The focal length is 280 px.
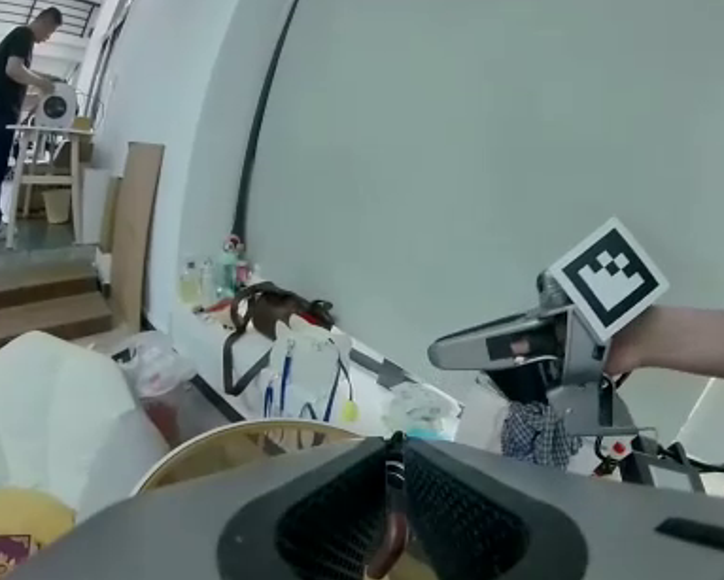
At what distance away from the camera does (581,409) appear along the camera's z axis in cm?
17.4

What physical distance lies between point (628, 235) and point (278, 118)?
1.233 meters

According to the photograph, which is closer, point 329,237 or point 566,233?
point 566,233

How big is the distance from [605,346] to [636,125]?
0.690 m

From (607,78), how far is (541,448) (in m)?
0.882

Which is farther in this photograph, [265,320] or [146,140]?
[146,140]

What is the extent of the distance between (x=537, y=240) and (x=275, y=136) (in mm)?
1035

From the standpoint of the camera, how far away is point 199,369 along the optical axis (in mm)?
1133

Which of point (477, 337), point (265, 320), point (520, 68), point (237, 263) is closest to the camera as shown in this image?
point (477, 337)

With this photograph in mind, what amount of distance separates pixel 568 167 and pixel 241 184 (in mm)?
1219

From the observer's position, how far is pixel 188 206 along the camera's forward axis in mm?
1044

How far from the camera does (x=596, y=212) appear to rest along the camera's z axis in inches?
20.58

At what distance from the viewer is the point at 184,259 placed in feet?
3.635

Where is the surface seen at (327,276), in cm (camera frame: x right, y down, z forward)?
(-11.9, -4.6, 100.1)

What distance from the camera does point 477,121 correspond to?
25.57 inches

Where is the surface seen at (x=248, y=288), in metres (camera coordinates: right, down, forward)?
(-0.424, -0.008, 1.046)

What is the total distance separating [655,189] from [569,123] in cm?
25.6

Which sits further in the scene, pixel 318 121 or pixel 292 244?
pixel 292 244

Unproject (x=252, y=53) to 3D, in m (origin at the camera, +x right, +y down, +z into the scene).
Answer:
(-0.465, -0.952, 0.948)

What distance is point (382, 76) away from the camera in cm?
77.8

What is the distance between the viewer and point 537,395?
231mm

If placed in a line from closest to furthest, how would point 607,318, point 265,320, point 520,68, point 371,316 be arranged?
point 607,318 → point 520,68 → point 371,316 → point 265,320

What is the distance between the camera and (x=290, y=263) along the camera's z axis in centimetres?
110.0
